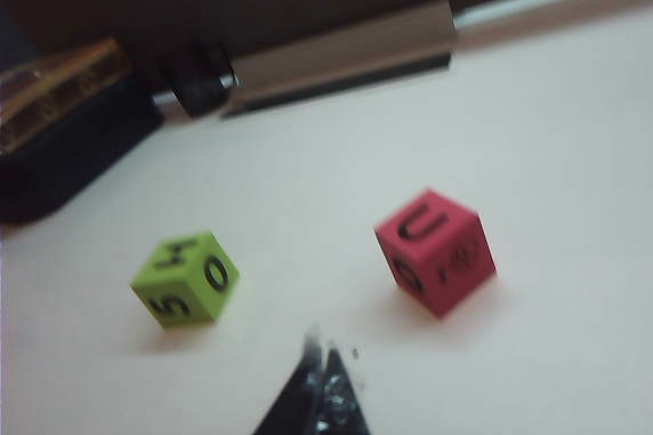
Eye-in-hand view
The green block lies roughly 13 inches from the fingertips.
